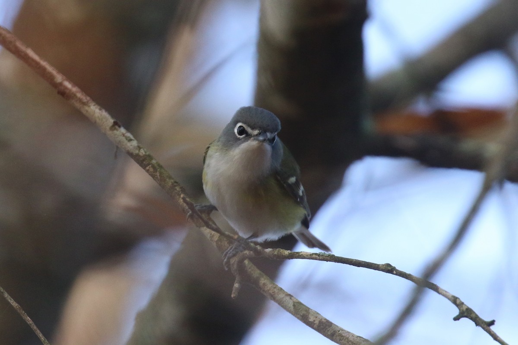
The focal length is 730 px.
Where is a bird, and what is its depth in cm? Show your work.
Location: (257, 180)
Edge pixels: (229, 121), (308, 246)
Span in the image = sqrt((308 - 229)^2 + (246 - 121)^2) = 148 px
True span: about 8.3 cm
Depth = focal length * true span / span in the image = 730 * 8.3 / 148 = 40.9 cm
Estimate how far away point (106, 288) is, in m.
0.413
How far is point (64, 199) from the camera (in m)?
0.358
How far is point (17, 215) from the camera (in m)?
0.370
